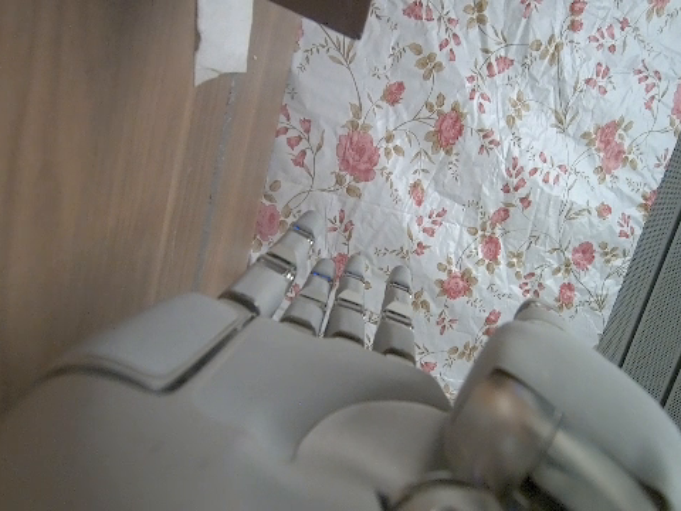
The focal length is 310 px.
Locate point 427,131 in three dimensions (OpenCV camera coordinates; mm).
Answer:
(164, -212, 576)

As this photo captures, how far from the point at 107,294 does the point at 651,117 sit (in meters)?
0.93

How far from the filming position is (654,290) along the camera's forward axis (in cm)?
116.4

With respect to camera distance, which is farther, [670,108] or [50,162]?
[670,108]

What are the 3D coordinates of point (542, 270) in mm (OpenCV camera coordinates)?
(443, 30, 642)

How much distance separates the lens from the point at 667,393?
1.05m

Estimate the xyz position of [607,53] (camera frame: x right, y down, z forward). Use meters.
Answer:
(0.528, -0.369, 0.576)

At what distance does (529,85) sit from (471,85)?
0.12 meters

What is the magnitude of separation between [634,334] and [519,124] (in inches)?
48.31

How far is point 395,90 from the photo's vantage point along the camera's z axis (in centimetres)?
56.0

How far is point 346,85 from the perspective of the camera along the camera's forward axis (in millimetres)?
551

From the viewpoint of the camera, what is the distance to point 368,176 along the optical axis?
57.7 centimetres

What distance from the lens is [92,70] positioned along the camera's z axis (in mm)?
135

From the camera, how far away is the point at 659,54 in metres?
0.58

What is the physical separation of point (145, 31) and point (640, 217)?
90.5 cm

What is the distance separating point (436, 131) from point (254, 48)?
36.6cm

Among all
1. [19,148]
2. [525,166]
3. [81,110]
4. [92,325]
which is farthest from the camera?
[525,166]

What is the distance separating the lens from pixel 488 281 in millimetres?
635

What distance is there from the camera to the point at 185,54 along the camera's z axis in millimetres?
199

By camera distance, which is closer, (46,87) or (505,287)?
(46,87)

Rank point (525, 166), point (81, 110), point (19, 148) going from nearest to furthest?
point (19, 148) → point (81, 110) → point (525, 166)

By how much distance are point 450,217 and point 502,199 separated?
115 millimetres

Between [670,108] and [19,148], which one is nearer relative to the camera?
[19,148]
